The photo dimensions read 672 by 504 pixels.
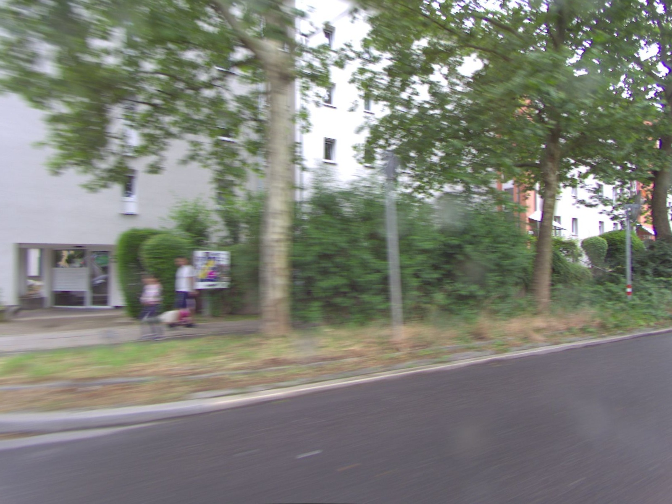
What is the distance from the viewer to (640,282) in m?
12.1

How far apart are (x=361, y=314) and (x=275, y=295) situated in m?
1.72

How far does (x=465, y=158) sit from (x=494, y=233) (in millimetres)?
1686

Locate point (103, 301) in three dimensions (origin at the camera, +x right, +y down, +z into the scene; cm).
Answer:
(-1029, 212, 1779)

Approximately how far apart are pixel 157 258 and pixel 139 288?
1286mm

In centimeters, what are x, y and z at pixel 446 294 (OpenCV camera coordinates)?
(250, 94, 955)

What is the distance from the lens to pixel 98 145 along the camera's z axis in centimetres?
847

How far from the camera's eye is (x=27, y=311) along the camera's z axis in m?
13.5

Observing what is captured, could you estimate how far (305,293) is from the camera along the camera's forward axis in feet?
25.4

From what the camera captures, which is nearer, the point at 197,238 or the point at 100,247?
the point at 197,238

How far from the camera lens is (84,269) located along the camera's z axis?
15949mm

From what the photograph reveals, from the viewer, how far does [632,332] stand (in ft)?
29.5

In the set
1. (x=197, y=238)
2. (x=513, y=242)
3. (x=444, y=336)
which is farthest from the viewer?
(x=197, y=238)

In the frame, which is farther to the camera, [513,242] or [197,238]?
[197,238]

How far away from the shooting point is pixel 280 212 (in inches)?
257

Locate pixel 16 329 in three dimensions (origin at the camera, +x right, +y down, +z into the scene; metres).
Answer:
(-7.77, 1.80, 9.63)

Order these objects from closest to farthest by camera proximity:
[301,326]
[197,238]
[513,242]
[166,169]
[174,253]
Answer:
[301,326], [513,242], [174,253], [197,238], [166,169]

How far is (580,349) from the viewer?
743 cm

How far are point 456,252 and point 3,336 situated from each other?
373 inches

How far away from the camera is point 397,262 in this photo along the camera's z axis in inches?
297

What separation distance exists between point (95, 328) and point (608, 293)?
13107 millimetres

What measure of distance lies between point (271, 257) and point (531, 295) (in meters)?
6.98

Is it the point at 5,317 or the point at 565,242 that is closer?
the point at 5,317
